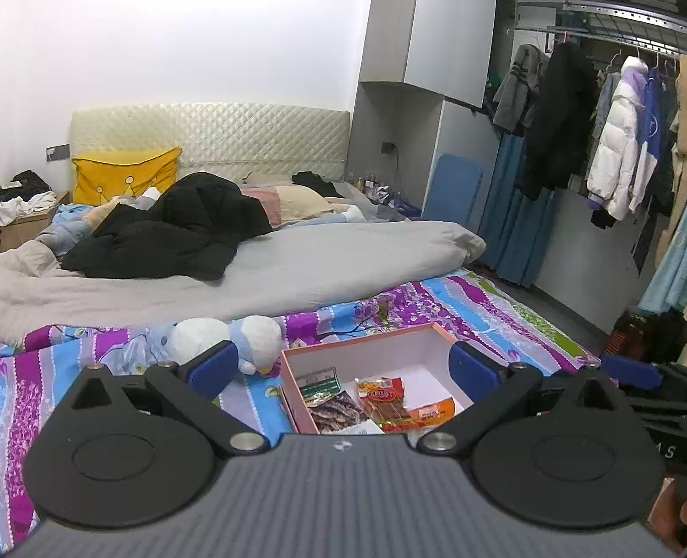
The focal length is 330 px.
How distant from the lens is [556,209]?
6.835 ft

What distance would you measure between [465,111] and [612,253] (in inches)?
57.48

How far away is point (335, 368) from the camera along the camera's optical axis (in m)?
0.620

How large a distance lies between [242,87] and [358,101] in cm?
80.3

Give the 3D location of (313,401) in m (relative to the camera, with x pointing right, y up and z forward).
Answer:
(-0.055, -0.225, 0.570)

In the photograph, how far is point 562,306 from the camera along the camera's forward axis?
7.172ft

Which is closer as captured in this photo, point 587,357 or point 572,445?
point 572,445

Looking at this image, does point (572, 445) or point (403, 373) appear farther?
point (403, 373)

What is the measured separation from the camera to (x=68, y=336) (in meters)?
0.520

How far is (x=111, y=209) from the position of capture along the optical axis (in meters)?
0.944

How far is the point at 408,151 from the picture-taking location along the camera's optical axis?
7.167 ft

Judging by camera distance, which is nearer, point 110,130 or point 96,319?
point 96,319

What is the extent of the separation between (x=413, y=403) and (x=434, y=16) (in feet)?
6.662

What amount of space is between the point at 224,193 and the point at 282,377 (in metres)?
0.675

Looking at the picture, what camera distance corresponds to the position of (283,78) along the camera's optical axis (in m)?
1.761

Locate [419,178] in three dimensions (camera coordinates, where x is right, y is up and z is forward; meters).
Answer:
(0.524, 0.692, 2.152)

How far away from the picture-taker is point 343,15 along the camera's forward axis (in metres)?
1.689

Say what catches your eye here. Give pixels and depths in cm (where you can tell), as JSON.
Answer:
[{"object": "red snack packet", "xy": [382, 398], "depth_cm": 60.4}, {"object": "yellow pillow", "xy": [126, 172], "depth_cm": 139.8}, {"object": "rack", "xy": [628, 41]}, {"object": "grey duvet", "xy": [301, 265], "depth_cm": 94.8}, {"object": "orange packet", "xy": [434, 414], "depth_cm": 54.8}, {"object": "black coat", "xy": [179, 229], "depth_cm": 84.3}]
